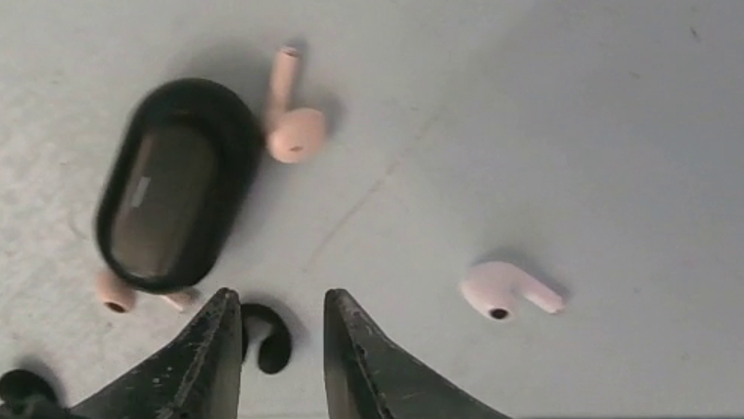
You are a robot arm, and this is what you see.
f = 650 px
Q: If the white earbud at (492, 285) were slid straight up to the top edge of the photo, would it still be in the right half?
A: Yes
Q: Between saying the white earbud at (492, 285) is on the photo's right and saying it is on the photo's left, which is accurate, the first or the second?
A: The first
